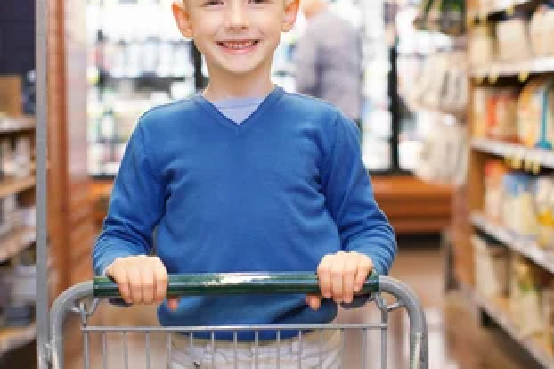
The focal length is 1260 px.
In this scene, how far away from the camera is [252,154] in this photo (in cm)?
215

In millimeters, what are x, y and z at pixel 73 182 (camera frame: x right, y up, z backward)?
(-1104, 10, -6852)

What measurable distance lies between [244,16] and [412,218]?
896 cm

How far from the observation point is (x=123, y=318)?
672 centimetres

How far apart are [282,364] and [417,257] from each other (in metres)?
8.18

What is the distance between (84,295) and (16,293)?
14.1 feet

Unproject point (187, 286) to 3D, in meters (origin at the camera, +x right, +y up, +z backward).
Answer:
(-0.13, -0.15, -1.83)

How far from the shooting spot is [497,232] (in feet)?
20.7

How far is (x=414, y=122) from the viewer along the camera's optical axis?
11475 mm

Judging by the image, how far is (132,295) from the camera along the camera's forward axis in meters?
1.85

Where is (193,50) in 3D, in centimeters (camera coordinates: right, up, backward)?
(-77, 124, -1166)

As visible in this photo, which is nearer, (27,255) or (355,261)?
(355,261)

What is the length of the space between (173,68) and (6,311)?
5695mm

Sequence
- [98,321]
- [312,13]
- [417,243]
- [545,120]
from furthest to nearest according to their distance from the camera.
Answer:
[417,243]
[312,13]
[98,321]
[545,120]

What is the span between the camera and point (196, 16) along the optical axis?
6.81 ft

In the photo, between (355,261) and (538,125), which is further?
(538,125)

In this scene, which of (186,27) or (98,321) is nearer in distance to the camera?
(186,27)

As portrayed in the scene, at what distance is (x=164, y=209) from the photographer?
2250 mm

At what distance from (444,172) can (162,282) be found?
577cm

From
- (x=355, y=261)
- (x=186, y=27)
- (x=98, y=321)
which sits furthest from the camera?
(x=98, y=321)

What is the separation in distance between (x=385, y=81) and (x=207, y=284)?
9.76 m

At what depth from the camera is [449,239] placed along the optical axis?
26.3 feet

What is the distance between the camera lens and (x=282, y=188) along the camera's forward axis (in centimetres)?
214
